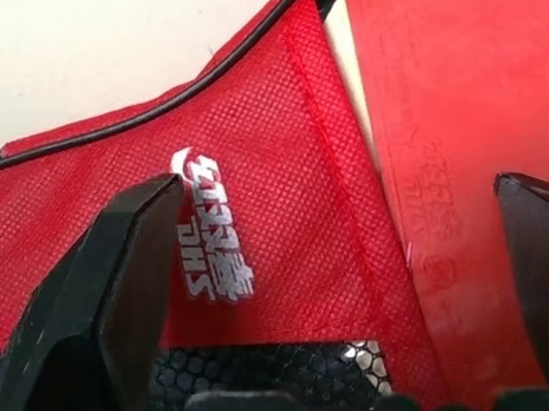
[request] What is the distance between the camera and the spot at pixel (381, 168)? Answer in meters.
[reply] The camera is 0.120 meters from the spot at pixel (381, 168).
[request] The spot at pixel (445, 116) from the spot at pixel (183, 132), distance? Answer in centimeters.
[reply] Somewhere around 6.0 centimeters.
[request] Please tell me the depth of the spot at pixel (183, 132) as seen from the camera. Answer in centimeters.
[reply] Close to 12.8 centimeters.
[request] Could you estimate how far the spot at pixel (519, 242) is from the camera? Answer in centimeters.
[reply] Around 10.7 centimeters.
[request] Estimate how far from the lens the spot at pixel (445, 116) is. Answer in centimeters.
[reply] About 12.1 centimeters from the camera.
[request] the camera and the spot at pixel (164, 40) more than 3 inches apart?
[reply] yes
